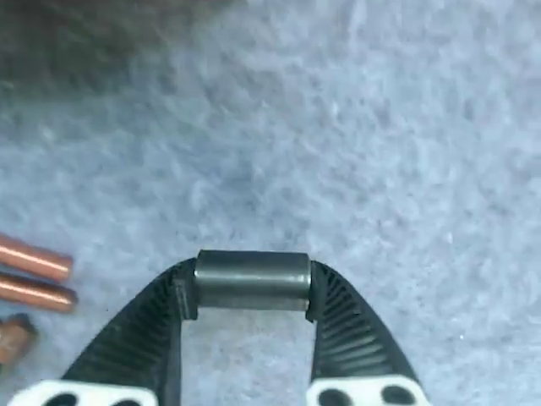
Range to the black sleeve located at (252, 274) (millimeters)? 111
Work out how far the desk located at (380, 127) is from the camera's viewpoint. In millimeters, please. 125
Tell me how far into the scene the surface at (450, 129) sits, measured from the camera. In millimeters, please. 125
